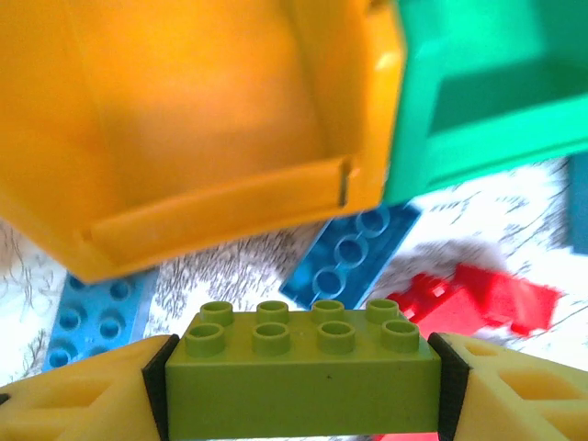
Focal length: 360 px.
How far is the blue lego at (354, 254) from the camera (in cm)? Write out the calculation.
Actual size ≈ 3.0 cm
Endpoints: (322, 231), (380, 273)
Size in pixels = √((380 − 322)² + (273 − 231)²) = 72 px
Depth = focal length × actual size / size in pixels = 360 × 3.0 / 72 = 15.0 cm
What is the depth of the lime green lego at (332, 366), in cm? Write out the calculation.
Actual size ≈ 5.9 cm
Endpoints: (165, 372), (439, 363)
Size in pixels = √((439 − 165)² + (372 − 363)²) = 274 px
Depth = focal length × actual size / size in pixels = 360 × 5.9 / 274 = 7.8 cm
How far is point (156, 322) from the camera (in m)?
0.167
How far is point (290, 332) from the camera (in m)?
0.091
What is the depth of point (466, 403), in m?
0.073
